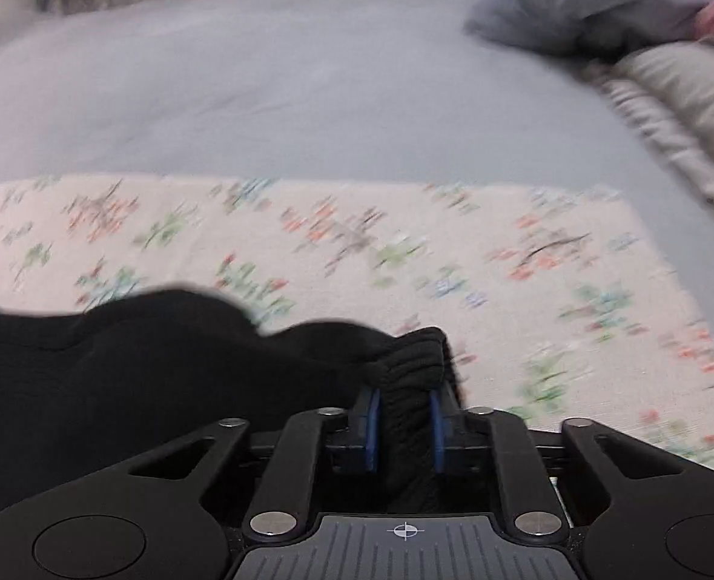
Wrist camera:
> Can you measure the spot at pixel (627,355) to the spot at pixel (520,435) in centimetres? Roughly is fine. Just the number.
11
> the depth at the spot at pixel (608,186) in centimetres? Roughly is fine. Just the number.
26
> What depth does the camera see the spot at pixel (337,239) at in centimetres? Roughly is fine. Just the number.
22
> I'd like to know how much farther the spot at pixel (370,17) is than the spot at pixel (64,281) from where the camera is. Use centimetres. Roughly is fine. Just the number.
38
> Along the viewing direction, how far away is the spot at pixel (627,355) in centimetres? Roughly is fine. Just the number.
16
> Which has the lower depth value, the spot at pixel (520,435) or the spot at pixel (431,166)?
spot at pixel (520,435)
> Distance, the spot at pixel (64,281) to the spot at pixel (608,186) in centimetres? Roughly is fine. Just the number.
33
